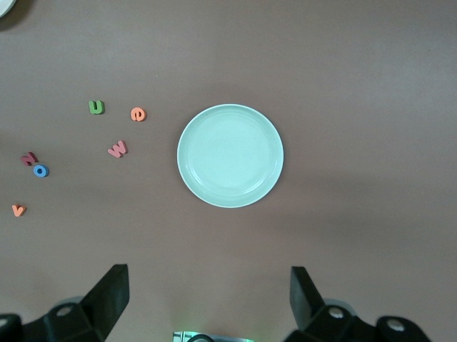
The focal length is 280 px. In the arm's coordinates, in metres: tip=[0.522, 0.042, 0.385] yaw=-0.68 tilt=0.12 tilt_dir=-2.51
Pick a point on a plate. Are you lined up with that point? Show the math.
Plate: pixel (230, 152)
Where the gripper would land: (228, 157)
Error right in the picture: about 0.005 m
Error up in the picture: about 0.009 m
Picture right, in the arm's axes = (cos(yaw), sin(yaw)) = (cos(-0.68), sin(-0.68)) = (0.778, -0.629)
Picture up, in the arm's axes = (-sin(yaw), cos(yaw)) = (0.629, 0.778)
Move = error right * picture right + error up * picture up = 0.005 * (0.778, -0.629) + 0.009 * (0.629, 0.778) = (0.010, 0.004) m
Target = tip + move = (0.522, 0.042) + (0.010, 0.004) = (0.532, 0.046) m
Distance to move = sqrt(0.010^2 + 0.004^2) = 0.011 m
Lined up (within 0.02 m)? 0.011 < 0.02, so yes
